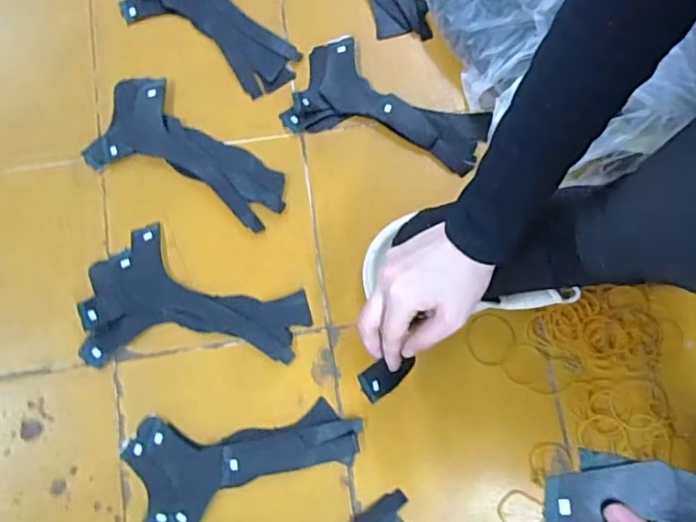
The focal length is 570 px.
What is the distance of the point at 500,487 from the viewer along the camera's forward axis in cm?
51.9

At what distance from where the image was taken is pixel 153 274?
21.37 inches

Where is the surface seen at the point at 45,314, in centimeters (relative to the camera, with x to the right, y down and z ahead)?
(-28.3, 5.0, 53.6)

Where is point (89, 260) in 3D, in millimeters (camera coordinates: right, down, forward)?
(-248, -1, 549)

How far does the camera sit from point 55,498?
499 millimetres

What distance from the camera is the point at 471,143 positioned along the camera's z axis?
22.51 inches

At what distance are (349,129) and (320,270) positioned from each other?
147mm

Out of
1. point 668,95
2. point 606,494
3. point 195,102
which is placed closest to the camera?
point 606,494

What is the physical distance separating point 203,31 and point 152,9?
5.9cm

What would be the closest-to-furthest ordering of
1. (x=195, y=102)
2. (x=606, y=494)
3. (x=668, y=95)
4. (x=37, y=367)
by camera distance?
(x=606, y=494) < (x=668, y=95) < (x=37, y=367) < (x=195, y=102)

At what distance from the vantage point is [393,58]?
597 millimetres

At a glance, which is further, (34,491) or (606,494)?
(34,491)

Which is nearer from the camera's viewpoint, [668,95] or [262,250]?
[668,95]

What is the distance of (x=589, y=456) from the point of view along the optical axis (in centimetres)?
32.1

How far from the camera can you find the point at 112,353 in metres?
0.527

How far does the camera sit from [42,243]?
0.552m

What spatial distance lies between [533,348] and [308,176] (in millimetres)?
274

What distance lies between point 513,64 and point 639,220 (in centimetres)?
23.6

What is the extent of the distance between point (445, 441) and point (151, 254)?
0.327 m

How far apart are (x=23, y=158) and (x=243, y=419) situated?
1.109ft

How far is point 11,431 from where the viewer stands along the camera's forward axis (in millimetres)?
511

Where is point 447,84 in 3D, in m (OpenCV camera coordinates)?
(0.104, -0.184, 0.598)
